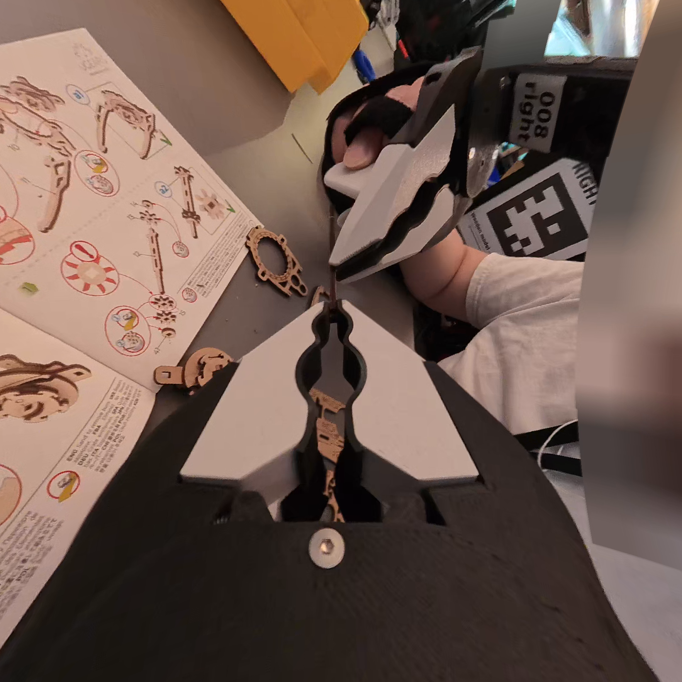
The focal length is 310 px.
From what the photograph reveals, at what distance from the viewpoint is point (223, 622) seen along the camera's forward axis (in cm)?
4.4

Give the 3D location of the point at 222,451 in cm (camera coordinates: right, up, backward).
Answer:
(-2.6, -2.5, -7.0)

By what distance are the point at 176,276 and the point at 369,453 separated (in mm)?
159

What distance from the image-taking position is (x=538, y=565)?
5.3 centimetres

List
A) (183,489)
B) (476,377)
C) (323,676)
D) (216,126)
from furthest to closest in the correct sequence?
(476,377) > (216,126) > (183,489) > (323,676)

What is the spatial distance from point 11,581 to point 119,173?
0.586 ft

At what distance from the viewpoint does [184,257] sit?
18.3cm

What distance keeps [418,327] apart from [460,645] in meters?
0.563

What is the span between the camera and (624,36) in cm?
429.2

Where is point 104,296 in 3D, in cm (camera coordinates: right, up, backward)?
(-11.1, 2.1, -14.4)

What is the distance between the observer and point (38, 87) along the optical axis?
0.143 metres

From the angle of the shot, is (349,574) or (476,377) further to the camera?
(476,377)

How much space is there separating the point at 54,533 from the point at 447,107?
0.238m

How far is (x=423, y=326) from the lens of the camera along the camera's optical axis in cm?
59.4

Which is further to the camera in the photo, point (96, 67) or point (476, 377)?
point (476, 377)

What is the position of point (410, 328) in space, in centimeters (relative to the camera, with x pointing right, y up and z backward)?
(9.9, 1.8, -44.0)

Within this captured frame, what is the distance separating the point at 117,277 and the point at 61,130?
0.076 metres

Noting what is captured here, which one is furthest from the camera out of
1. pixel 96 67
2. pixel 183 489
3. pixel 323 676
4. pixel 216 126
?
pixel 216 126

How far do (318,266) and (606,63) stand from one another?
0.220m

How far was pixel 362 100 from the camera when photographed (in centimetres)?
20.0

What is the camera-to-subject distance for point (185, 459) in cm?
6.9

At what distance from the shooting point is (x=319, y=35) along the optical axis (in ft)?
0.925

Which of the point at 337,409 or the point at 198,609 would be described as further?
the point at 337,409
